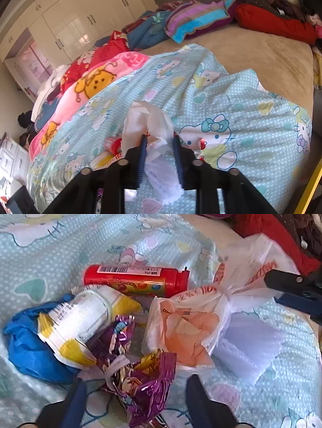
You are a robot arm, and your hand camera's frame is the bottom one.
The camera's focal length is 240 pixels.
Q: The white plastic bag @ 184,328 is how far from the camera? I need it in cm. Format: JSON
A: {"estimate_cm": 16.5}
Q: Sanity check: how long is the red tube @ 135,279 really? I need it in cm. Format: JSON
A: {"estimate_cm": 9.3}
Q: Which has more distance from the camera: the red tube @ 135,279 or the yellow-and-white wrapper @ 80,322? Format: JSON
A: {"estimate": "red tube"}
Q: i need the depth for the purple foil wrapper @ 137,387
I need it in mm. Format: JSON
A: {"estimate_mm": 125}
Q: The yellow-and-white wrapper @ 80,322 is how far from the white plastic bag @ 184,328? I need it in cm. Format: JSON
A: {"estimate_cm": 7.2}
